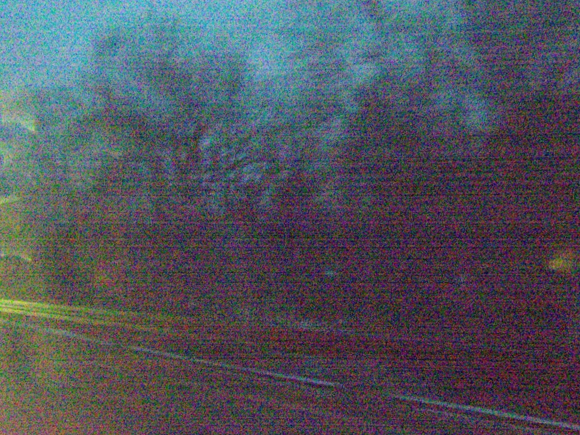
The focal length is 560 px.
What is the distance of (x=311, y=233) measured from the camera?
34.7 m

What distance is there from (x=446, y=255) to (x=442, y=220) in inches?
70.8

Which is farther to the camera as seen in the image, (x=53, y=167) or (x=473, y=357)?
(x=53, y=167)

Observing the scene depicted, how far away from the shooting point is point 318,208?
128 ft

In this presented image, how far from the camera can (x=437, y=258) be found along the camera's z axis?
30955mm

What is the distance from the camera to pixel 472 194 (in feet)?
84.8

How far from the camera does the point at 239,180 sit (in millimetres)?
58645

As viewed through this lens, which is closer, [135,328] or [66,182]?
[135,328]

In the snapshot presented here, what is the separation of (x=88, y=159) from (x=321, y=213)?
17.3m

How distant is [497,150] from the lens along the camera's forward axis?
2662cm

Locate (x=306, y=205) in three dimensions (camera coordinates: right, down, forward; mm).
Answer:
(1219, -827, 39940)

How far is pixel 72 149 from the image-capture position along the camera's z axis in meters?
44.0

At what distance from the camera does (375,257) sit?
93.0 ft

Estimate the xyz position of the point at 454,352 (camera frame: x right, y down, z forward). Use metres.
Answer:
(8.98, 7.17, 30.10)

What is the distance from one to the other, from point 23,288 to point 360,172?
33.4 metres

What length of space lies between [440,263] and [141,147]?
29.2m

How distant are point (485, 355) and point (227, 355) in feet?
44.5

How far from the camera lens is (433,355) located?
3270cm

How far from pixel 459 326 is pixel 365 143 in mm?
12035

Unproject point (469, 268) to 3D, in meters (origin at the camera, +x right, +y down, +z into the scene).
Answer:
(8.96, 2.49, 27.86)

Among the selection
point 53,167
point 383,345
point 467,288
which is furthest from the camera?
point 53,167

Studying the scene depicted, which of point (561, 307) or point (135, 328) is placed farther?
point (561, 307)

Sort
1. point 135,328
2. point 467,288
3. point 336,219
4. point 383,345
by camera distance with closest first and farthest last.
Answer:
point 135,328 < point 383,345 < point 467,288 < point 336,219
